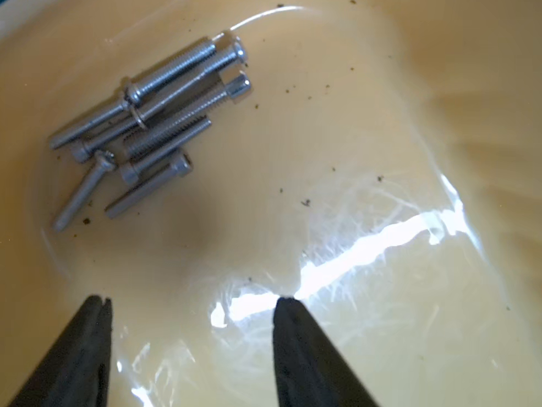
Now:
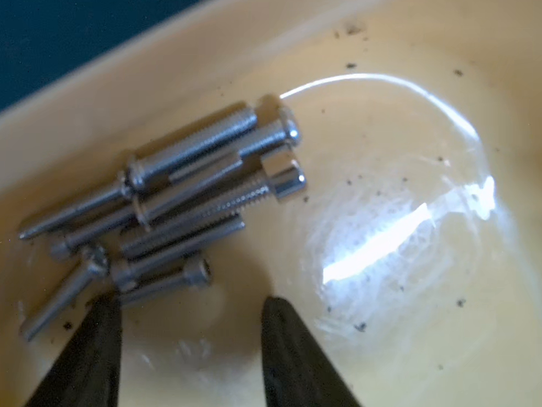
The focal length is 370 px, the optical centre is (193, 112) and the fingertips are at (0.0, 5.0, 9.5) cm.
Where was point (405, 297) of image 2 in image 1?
[337, 176]
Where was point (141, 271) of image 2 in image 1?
[141, 168]
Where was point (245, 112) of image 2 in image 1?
[207, 43]
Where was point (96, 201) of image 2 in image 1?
[104, 115]
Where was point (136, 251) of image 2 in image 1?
[136, 153]
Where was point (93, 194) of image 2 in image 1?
[102, 110]
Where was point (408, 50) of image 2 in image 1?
out of view
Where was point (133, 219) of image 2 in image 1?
[133, 126]
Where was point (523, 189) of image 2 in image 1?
[410, 83]
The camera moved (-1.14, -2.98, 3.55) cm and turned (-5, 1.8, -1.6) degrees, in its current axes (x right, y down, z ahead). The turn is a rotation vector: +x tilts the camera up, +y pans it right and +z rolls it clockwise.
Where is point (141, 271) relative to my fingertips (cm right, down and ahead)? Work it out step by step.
In image 1: (141, 168)
Lens distortion: small
Without the rotation = (141, 168) rotated by (5, -1.8, 1.6) degrees = (129, 134)
Disparity in y = 134 - 271 = -137 px
Pixels from centre = 134 - 112 = 22 px
Depth = (focal length * move down - pixels from centre * move ahead) / disparity = (370 * (-2.98) - 22 * 3.55) / (-137) = (-1102.6 - 78.1) / (-137) = -1180.7 / (-137) = 8.6 cm
Right of the camera: about -1.2 cm
Down from the camera: about 3.5 cm
Offset = (right, down, depth) - fingertips = (-1.2, 3.5, 8.6) - (0.0, 5.0, 9.5) = (-1.2, -1.5, -0.9) cm
If I closed now, would that point be between the fingertips? no
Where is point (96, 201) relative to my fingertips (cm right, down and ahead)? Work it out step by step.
In image 1: (104, 115)
Lens distortion: small
Without the rotation = (104, 115) rotated by (5, -1.8, 1.6) degrees = (92, 80)
Disparity in y = 80 - 201 = -121 px
Pixels from centre = 80 - 112 = -32 px
Depth = (focal length * move down - pixels from centre * move ahead) / disparity = (370 * (-2.98) - (-32) * 3.55) / (-121) = (-1102.6 - (-113.6)) / (-121) = -989 / (-121) = 8.2 cm
Right of the camera: about -2.2 cm
Down from the camera: about 1.8 cm
Offset = (right, down, depth) - fingertips = (-2.2, 1.8, 8.2) - (0.0, 5.0, 9.5) = (-2.2, -3.2, -1.3) cm
If I closed now, would that point be between the fingertips? no
